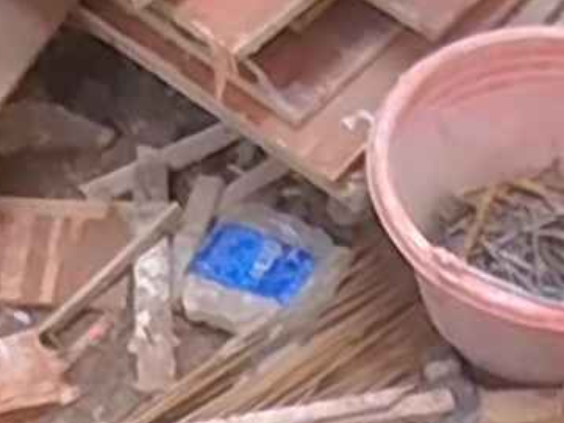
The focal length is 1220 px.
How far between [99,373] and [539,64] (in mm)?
410

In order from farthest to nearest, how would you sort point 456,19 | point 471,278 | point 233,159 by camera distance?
point 233,159
point 456,19
point 471,278

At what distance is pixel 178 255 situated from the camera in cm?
98.9

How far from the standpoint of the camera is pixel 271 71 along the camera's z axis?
2.955ft

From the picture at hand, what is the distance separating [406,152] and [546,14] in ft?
0.552

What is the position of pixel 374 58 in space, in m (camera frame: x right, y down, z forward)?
(0.068, -0.113, 0.892)

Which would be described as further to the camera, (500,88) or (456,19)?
(500,88)

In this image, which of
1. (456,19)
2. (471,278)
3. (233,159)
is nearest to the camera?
(471,278)

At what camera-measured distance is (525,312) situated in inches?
28.98

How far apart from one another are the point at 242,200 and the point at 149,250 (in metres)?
0.091

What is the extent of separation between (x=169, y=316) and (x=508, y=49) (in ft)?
1.093

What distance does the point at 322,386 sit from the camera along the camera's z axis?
889 millimetres

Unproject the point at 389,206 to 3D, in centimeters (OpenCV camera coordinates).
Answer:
(7.0, -0.3, 78.9)

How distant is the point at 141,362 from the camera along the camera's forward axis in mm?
936

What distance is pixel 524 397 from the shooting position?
85.4 cm

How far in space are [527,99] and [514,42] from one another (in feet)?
0.189

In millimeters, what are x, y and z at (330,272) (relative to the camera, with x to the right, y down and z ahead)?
(39, 48, 969)

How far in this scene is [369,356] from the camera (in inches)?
35.51

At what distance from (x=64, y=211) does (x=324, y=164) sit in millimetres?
269

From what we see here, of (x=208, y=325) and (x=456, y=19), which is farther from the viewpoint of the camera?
(x=208, y=325)

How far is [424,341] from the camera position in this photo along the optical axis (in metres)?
0.903

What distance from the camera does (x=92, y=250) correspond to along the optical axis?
1021 millimetres

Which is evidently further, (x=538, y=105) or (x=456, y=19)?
(x=538, y=105)
